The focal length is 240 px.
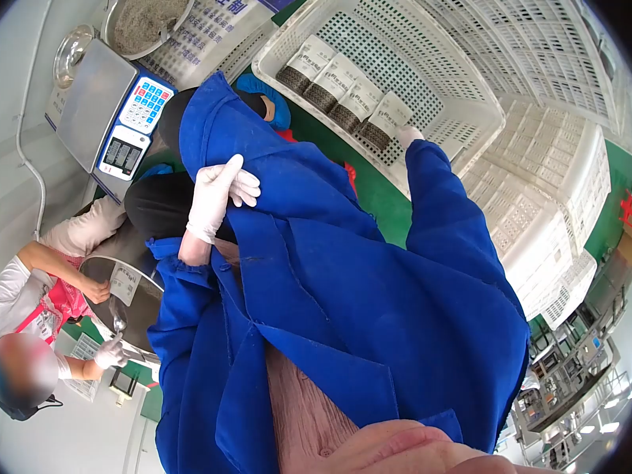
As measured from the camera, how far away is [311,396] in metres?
0.186

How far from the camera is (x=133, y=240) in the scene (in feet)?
1.940

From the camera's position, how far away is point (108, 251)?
0.513 m

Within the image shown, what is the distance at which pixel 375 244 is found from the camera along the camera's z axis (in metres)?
0.341

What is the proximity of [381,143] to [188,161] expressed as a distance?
2.307 ft

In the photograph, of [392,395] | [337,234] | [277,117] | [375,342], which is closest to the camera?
[392,395]

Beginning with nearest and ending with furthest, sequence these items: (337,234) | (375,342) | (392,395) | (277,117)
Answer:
(392,395), (375,342), (337,234), (277,117)

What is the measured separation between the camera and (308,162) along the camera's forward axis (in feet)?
1.338

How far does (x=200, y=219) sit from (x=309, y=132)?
75.7cm

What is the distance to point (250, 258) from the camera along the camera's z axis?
0.344 meters

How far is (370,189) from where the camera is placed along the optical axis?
1.018 metres

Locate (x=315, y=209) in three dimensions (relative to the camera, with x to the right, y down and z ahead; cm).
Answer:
(-0.1, -4.4, 38.6)

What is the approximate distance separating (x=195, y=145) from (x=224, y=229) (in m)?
0.176

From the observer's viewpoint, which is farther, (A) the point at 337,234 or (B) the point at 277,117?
(B) the point at 277,117

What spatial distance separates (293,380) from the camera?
0.212 m

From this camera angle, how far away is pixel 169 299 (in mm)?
331

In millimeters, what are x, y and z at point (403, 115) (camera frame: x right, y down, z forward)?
(342, -465, 802)

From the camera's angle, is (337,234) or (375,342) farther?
(337,234)

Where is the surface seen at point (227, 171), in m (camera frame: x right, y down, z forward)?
(-0.122, -0.092, 0.312)

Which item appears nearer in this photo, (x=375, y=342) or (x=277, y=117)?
(x=375, y=342)

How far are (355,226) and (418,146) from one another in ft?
0.889

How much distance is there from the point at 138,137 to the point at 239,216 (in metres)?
0.366

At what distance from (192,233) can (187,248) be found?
2.4 centimetres
